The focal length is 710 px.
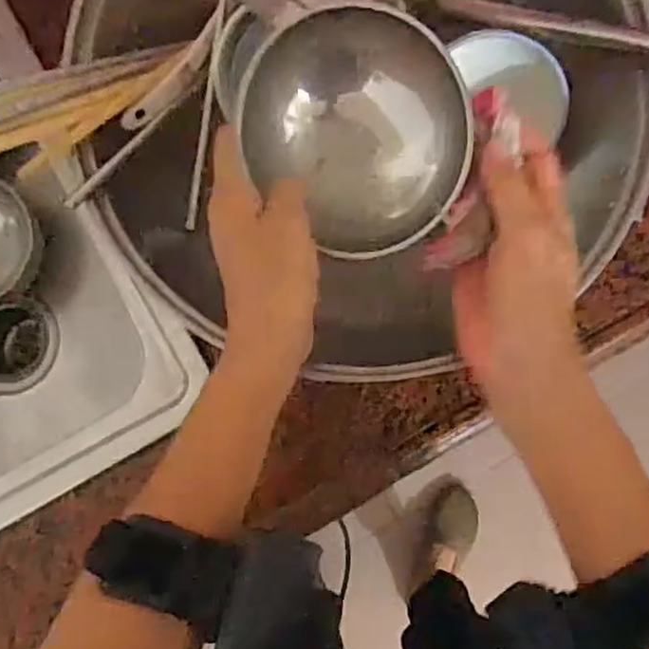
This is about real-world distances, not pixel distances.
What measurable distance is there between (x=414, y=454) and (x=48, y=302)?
410 millimetres

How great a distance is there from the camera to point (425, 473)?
47.27 inches

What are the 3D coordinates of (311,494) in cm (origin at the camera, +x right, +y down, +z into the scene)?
(-0.7, 12.5, 49.9)

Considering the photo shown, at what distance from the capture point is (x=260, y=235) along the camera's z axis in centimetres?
35.8

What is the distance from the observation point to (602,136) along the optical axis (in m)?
0.444

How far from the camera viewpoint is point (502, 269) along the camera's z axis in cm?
35.0

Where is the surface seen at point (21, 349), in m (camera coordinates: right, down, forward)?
(-0.312, 0.034, 0.781)

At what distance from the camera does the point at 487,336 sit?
1.161 feet

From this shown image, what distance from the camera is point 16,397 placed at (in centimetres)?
72.4

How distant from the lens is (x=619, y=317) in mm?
501

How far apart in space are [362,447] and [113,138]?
0.839ft

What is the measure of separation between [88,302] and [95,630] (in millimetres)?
467

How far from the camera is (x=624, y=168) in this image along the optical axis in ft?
1.400

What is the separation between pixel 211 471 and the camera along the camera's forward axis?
33.4cm

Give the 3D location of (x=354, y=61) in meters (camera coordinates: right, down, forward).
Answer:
(0.017, -0.127, 0.370)
